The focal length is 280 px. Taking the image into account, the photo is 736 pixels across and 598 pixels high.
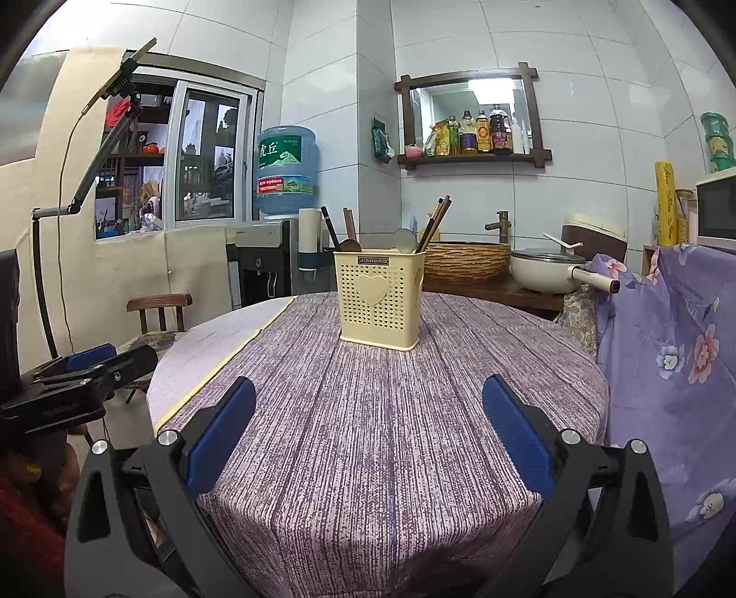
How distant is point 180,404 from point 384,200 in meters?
1.22

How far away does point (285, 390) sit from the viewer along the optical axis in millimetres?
330

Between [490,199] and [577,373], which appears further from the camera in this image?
[490,199]

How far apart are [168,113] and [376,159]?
3.412 feet

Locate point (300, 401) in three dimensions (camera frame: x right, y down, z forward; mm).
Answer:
(-79, 121, 305)

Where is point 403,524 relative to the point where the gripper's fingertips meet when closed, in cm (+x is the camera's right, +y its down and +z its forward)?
(2.3, 12.0, 1.8)

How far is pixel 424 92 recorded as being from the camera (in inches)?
48.21

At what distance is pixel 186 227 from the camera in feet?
3.23

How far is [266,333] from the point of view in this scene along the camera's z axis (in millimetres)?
517

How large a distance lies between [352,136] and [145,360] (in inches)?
46.44

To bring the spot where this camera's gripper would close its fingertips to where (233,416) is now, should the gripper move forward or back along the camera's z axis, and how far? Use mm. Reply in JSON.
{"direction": "back", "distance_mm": 40}

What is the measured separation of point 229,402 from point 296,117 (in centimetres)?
149.6

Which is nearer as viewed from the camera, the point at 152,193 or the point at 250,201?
the point at 250,201

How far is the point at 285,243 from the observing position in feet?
3.31

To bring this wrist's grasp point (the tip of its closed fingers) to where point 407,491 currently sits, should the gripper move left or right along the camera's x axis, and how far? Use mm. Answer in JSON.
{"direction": "right", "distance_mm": 28}

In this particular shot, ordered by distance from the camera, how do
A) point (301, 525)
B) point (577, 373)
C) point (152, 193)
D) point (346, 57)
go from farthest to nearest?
1. point (152, 193)
2. point (346, 57)
3. point (577, 373)
4. point (301, 525)

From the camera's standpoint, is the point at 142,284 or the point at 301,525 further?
the point at 142,284

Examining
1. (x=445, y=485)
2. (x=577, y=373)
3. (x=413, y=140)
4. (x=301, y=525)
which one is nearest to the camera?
(x=301, y=525)

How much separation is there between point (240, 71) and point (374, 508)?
163.4cm

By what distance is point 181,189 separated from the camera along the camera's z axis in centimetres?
95.1

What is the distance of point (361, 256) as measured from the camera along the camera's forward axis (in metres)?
0.44

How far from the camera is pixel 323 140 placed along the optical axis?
114.3 centimetres

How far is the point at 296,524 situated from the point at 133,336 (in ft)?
3.36

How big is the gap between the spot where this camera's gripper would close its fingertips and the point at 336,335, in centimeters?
39.7

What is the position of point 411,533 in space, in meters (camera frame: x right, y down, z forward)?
(0.028, 0.158, 0.139)

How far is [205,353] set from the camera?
42.0 centimetres

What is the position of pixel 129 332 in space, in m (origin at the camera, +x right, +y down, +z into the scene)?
(-0.873, 0.130, 0.752)
